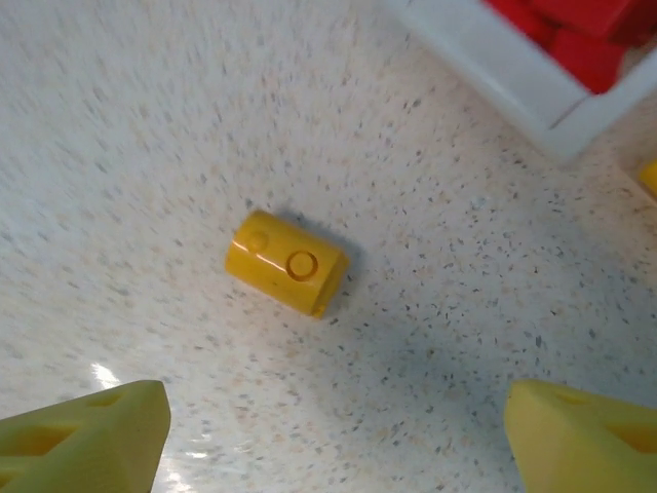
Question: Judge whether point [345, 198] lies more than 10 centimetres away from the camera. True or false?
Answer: true

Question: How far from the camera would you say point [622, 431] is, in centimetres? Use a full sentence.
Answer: The range from the camera to point [622, 431] is 6.9 centimetres.

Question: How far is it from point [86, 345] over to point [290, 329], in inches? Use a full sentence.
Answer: Point [290, 329] lies at a distance from point [86, 345] of about 3.8 inches.

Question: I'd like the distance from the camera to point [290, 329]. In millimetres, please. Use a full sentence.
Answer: Looking through the camera, point [290, 329] is about 191 millimetres away.

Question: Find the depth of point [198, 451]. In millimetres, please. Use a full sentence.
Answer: From where the picture was taken, point [198, 451] is about 179 millimetres away.

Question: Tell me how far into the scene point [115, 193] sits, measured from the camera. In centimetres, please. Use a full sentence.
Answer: The z-distance from the camera to point [115, 193] is 20.6 centimetres.

